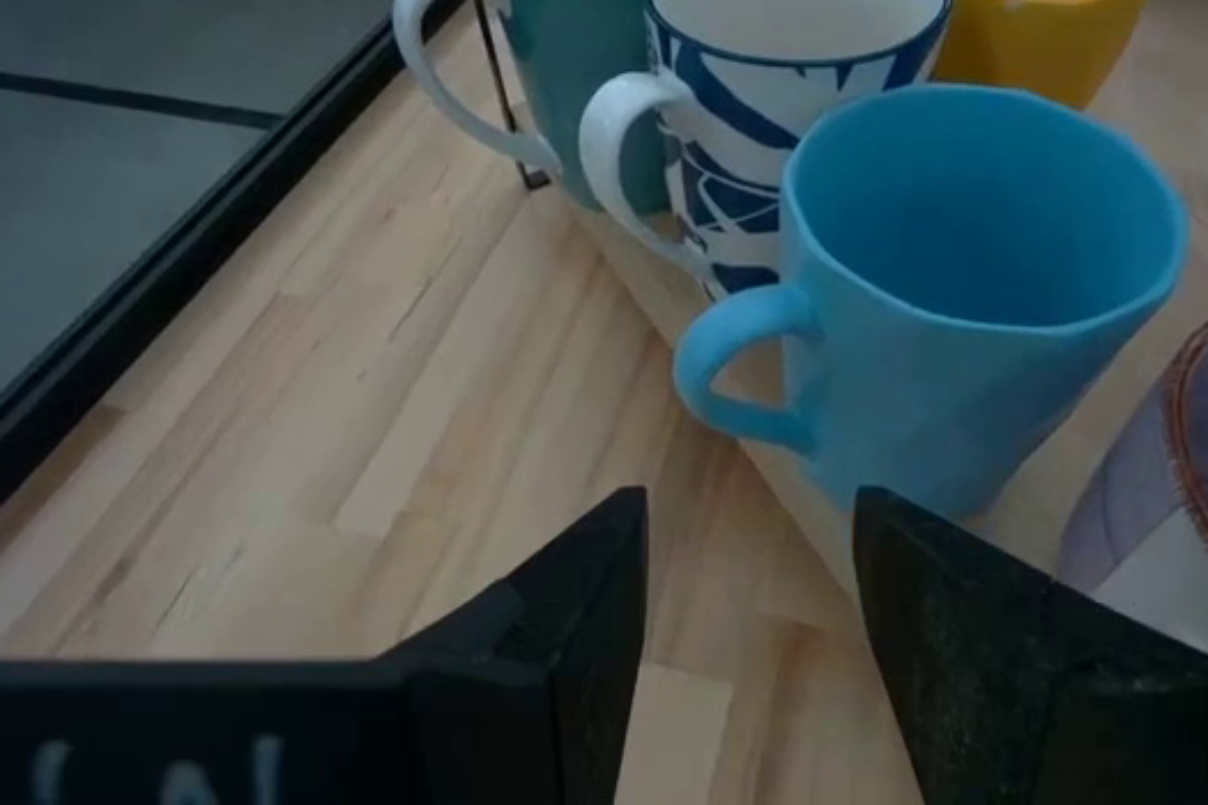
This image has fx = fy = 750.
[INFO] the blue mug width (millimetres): 76
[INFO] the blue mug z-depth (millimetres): 220
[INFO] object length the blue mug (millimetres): 117
